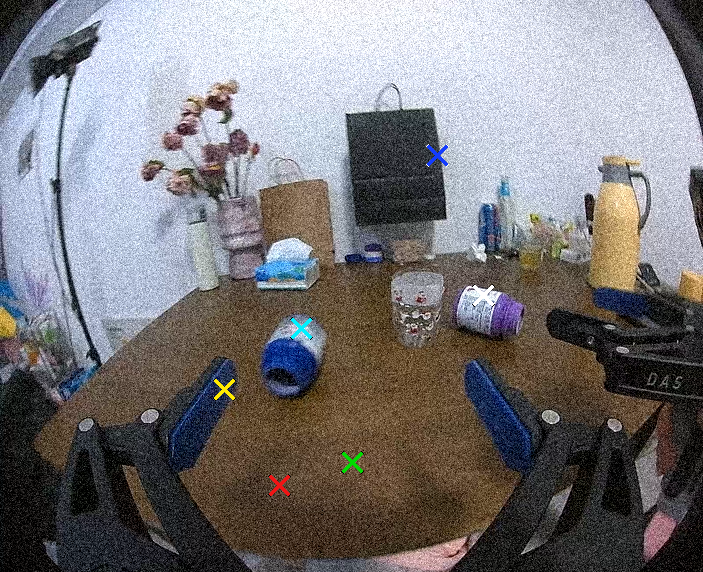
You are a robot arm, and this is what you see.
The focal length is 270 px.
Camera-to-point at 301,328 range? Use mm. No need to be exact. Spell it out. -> Two hundred eighty-nine millimetres
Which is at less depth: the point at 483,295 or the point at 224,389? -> The point at 224,389
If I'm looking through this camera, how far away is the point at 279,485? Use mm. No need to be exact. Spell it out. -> One hundred sixty millimetres
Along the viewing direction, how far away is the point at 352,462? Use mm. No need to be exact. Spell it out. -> One hundred eighty-two millimetres
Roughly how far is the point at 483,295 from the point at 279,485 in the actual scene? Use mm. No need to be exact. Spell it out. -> Three hundred twenty-six millimetres
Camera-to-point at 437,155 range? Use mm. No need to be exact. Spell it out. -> Six hundred thirty-six millimetres
